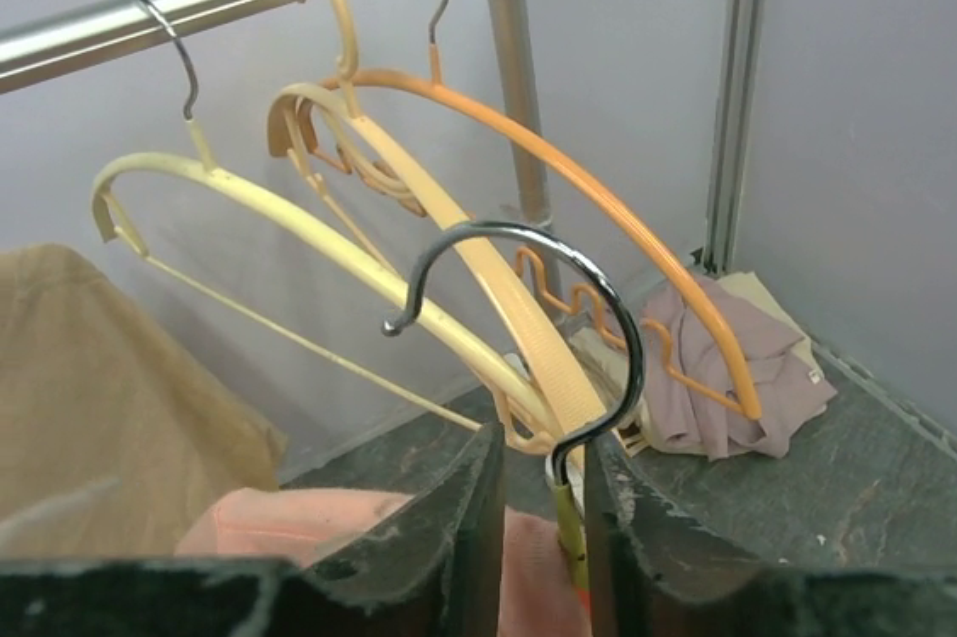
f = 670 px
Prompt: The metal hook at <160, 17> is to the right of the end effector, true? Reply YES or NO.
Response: NO

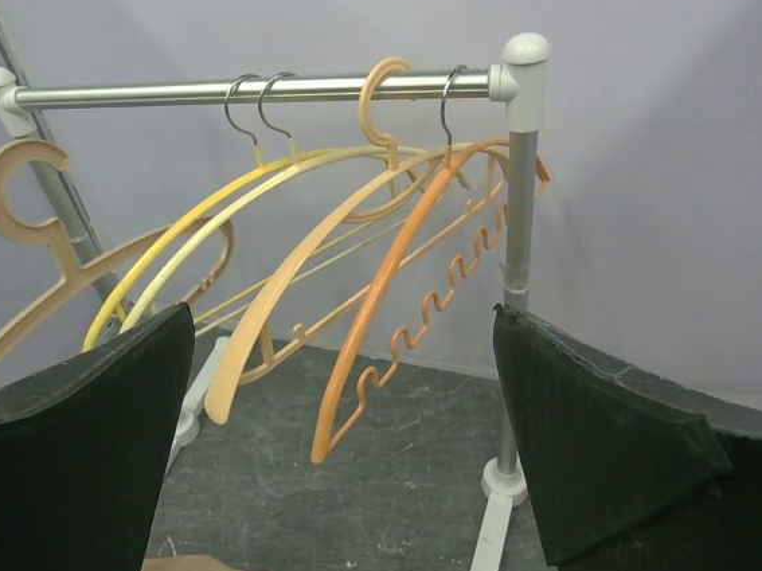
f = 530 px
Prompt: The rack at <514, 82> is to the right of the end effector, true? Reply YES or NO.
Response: YES

